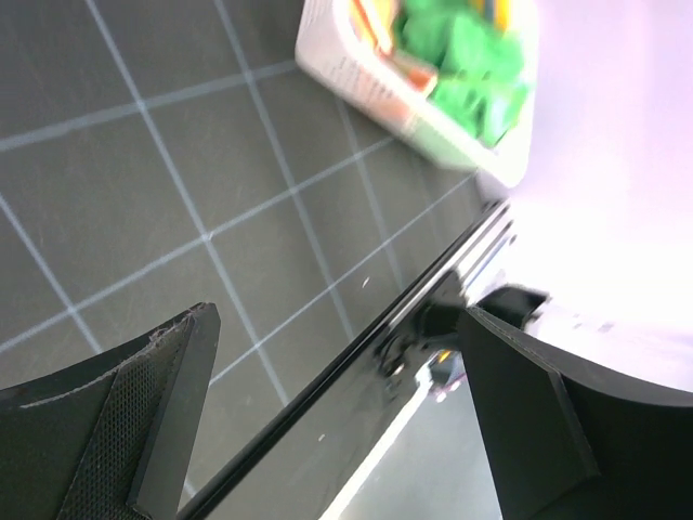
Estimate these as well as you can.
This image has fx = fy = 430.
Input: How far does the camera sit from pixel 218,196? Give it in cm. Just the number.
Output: 35.7
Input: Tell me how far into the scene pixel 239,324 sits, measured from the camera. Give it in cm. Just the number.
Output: 37.3
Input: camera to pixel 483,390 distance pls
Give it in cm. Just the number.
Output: 12.4
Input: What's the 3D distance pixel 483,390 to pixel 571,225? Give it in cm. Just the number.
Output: 66.9
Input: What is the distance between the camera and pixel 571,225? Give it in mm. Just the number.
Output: 698
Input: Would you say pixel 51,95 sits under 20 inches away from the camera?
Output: Yes
